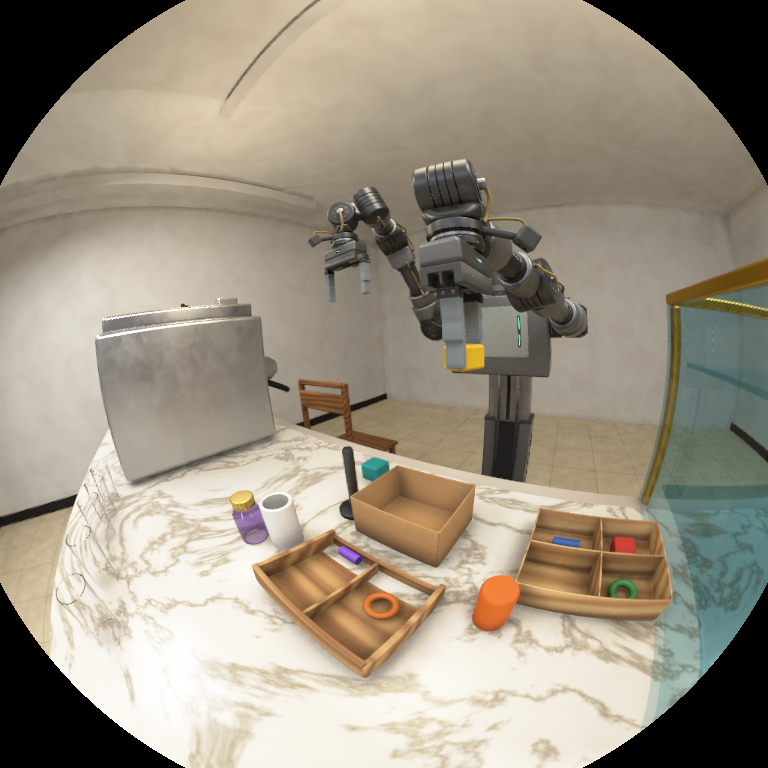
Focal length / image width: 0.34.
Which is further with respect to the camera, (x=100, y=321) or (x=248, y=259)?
(x=248, y=259)

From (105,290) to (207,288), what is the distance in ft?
4.297

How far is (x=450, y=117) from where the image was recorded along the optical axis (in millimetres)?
1322

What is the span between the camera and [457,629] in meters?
0.195

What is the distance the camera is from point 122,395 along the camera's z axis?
44.6 centimetres

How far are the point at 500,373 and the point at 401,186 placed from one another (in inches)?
118.97

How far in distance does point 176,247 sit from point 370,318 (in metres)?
3.518

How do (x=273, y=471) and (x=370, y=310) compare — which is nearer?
(x=273, y=471)

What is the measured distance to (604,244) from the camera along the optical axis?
7.659 feet

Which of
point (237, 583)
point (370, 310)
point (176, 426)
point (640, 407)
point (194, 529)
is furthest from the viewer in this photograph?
point (370, 310)

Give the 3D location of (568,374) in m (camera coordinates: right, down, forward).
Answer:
(2.665, -0.137, 3.112)

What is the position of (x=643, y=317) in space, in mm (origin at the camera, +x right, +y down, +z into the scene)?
(3545, -908, 2208)

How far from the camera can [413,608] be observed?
0.772ft

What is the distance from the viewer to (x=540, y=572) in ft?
0.805

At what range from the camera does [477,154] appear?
1.834 meters

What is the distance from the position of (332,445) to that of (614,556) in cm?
75.0

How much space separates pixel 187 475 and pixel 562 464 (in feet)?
9.161

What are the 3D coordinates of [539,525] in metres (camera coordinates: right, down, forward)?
(0.256, 0.233, 0.331)

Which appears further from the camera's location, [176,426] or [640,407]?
[640,407]

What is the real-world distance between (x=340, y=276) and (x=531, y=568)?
4.511 m

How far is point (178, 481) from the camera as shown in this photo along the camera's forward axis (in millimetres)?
522

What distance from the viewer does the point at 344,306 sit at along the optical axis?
4276 millimetres

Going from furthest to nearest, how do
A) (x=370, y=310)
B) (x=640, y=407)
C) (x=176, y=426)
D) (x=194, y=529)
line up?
(x=370, y=310)
(x=640, y=407)
(x=176, y=426)
(x=194, y=529)
